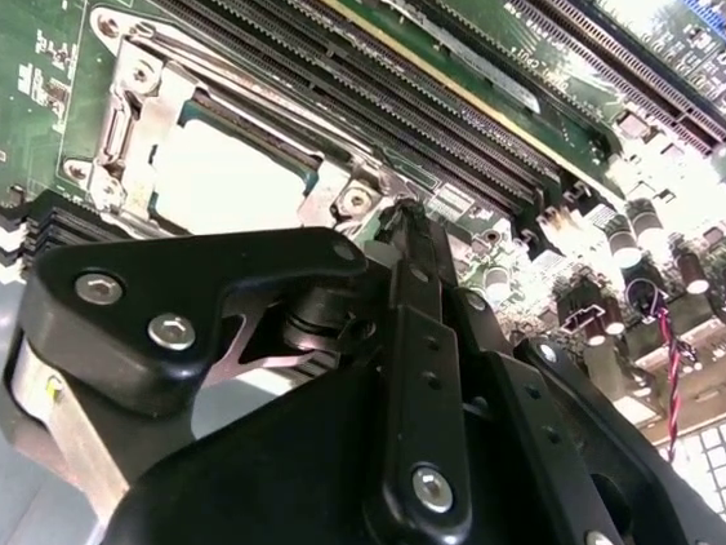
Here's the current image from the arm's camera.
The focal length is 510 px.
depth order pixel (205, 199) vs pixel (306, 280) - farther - pixel (205, 199)
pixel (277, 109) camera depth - 144 mm
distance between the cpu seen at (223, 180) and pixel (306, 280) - 68 mm
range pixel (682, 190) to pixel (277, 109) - 119 mm
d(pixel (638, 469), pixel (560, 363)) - 30 mm
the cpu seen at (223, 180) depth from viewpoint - 158 mm
